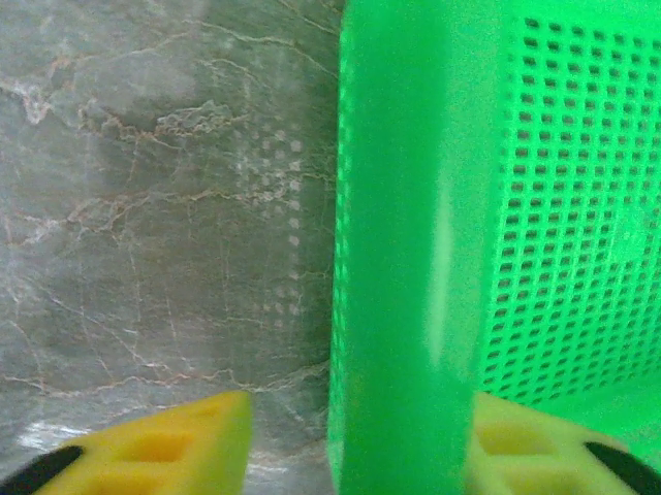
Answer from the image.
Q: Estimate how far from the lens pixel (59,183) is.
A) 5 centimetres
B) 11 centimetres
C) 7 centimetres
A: B
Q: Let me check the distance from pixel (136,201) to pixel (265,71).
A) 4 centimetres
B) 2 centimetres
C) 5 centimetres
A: C
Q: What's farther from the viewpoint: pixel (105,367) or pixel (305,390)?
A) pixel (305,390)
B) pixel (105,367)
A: A
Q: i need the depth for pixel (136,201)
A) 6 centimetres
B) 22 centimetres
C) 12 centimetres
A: C
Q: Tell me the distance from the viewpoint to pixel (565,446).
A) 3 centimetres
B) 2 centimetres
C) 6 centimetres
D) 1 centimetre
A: C
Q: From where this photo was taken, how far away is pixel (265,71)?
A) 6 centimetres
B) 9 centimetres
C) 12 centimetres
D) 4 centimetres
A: C
